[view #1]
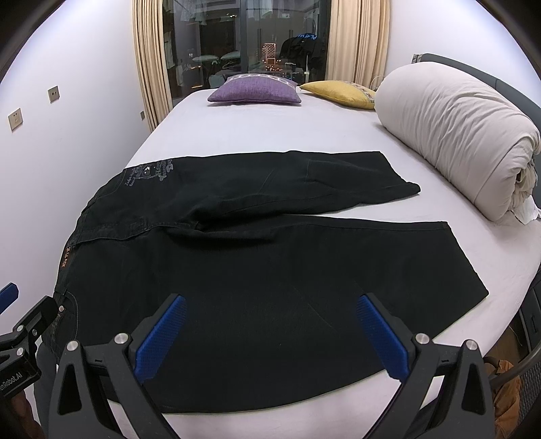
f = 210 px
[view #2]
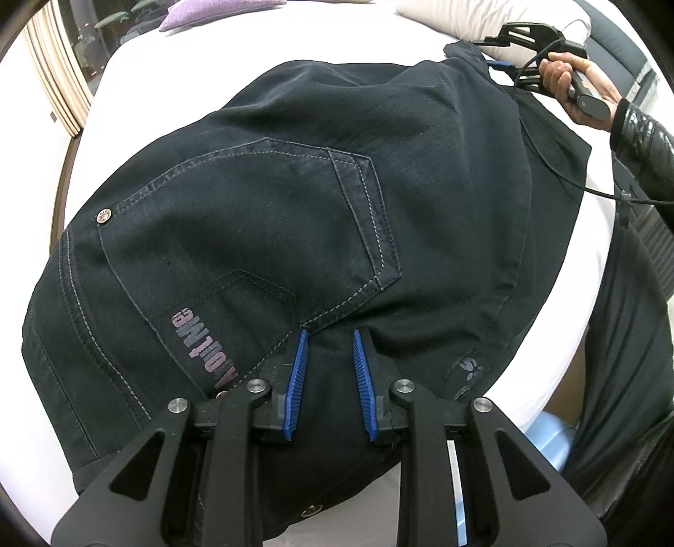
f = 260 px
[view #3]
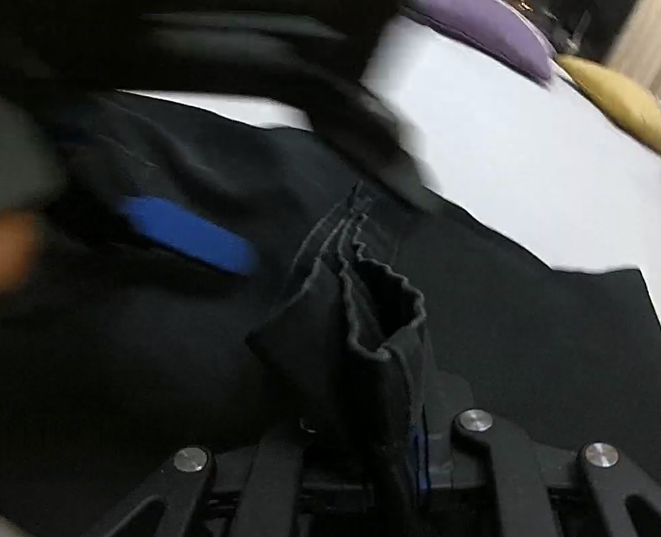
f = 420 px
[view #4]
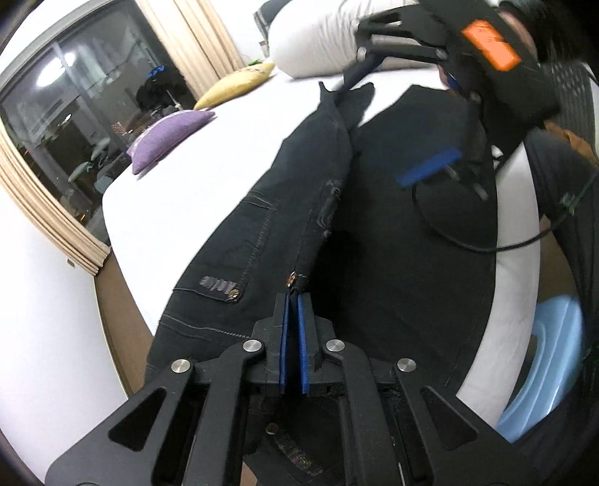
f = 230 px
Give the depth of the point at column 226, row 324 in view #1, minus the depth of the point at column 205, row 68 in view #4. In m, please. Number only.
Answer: -2.286
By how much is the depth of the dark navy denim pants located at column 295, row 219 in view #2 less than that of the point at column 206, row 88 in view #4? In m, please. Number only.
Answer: 2.547
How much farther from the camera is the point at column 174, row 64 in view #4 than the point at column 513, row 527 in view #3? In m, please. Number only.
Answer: 2.098
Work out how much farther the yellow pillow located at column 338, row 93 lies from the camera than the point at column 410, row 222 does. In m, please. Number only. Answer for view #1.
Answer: 0.574
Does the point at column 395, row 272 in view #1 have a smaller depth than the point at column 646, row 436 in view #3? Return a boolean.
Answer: False
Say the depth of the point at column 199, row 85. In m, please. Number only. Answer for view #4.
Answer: 2.570
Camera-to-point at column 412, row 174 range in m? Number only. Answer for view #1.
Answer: 0.436
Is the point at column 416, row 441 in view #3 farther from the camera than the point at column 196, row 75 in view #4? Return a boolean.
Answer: False
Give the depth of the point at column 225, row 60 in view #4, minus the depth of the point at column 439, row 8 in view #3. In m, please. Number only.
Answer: 1.769
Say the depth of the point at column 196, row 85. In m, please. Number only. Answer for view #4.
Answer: 2.547
